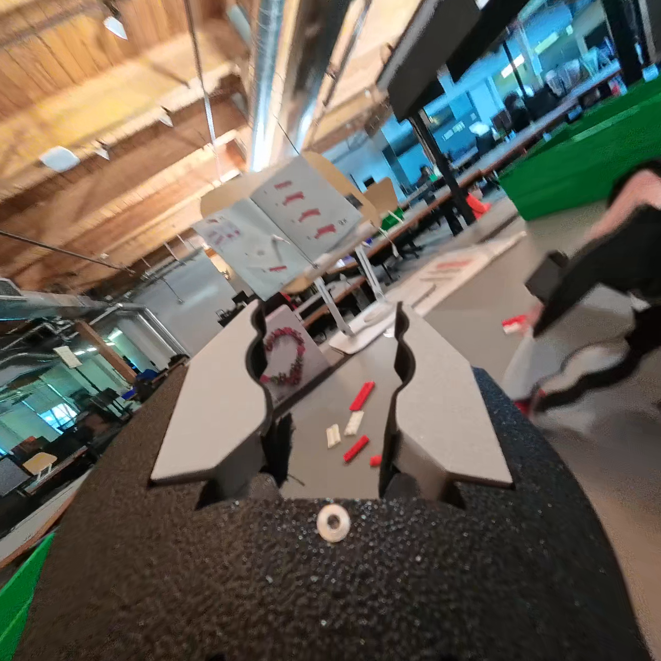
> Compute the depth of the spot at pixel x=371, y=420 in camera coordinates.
about 0.31 meters
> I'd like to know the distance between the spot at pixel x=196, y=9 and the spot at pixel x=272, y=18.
about 1.08 meters
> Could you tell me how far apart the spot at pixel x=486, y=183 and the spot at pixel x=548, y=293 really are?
about 6.02 meters
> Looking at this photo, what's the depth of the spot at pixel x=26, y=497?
about 2.63 meters
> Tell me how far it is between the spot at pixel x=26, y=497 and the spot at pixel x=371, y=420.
about 4.01 meters
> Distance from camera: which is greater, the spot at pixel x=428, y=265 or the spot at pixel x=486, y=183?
the spot at pixel x=486, y=183
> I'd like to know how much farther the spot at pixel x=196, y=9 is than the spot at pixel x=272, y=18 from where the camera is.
about 0.42 meters
